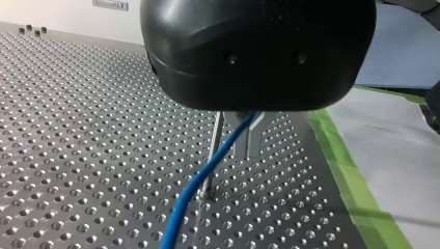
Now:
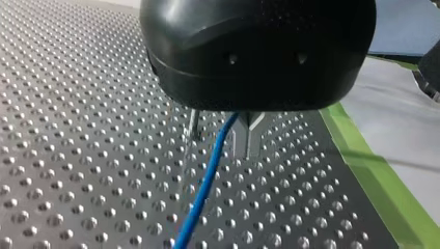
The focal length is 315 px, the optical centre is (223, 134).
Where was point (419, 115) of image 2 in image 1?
[426, 158]
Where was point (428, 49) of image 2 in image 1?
[435, 82]
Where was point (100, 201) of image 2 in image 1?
out of view
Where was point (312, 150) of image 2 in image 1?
[320, 209]
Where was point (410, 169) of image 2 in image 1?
[416, 226]
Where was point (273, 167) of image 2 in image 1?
[282, 232]
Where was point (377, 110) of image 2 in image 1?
[383, 155]
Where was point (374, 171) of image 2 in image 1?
[380, 231]
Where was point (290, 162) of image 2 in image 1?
[298, 224]
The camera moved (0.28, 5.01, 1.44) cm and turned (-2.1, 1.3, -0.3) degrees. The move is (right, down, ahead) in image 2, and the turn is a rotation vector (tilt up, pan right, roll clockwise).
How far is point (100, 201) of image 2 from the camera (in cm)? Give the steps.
Same point in image 1: out of view, so can't triangulate
Estimated depth ≈ 21.1 cm
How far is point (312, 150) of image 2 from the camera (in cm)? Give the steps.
Same point in image 1: (320, 209)
Lens distortion: small
Without the rotation = (320, 209) rotated by (2.1, -1.3, 0.3) degrees = (311, 197)
Disparity in y = 197 - 150 = 47 px
Pixels from centre = 197 - 134 = 63 px
Depth = (focal length × move down - pixels from centre × move ahead) / disparity = (315 × 5.01 - 63 × 1.44) / 47 = (1578.15 - 90.72) / 47 = 1487.43 / 47 = 31.6 cm
